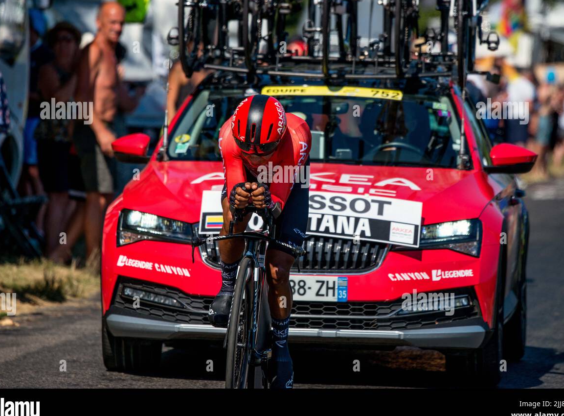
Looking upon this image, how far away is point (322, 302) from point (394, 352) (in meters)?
1.82

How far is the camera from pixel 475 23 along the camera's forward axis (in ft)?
29.0

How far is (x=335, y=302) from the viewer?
6.72 metres

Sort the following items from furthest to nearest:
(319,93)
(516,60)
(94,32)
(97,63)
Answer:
(516,60)
(94,32)
(97,63)
(319,93)

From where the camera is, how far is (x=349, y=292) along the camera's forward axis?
670 cm

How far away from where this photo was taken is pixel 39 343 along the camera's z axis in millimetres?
8151

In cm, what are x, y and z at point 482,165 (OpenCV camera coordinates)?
(128, -27, 775)

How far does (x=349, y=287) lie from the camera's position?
6703 mm

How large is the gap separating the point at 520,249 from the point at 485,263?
4.11 ft

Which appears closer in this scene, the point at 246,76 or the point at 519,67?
the point at 246,76

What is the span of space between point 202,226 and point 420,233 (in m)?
1.22

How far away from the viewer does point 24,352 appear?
782 cm

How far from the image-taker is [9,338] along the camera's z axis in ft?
27.2

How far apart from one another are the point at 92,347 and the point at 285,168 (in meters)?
2.78

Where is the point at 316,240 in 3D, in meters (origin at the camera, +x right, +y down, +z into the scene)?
(0.19, 0.18, 6.83)

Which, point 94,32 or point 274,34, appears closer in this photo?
point 274,34

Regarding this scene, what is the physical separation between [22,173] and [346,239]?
673 centimetres

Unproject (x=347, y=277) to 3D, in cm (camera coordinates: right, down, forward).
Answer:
(36, 38, 671)

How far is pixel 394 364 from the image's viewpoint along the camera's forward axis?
7922mm

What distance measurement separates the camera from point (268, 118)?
559 cm

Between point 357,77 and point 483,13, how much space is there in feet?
5.67

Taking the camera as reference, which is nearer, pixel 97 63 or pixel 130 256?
pixel 130 256

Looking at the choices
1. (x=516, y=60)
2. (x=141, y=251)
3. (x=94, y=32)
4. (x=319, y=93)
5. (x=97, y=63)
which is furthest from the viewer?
(x=516, y=60)
